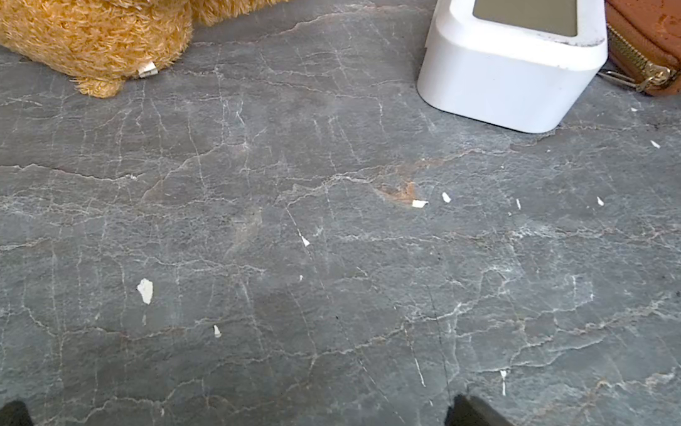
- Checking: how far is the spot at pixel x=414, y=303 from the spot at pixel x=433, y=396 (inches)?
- 1.3 inches
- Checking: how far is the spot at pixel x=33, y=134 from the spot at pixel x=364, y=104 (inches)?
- 7.1 inches
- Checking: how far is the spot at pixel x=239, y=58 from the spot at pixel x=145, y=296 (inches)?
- 5.9 inches
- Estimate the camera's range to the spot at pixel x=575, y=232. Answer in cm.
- 22.1 centimeters
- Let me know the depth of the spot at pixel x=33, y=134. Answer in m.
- 0.190 meters
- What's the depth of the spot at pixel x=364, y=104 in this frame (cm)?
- 24.3 centimeters
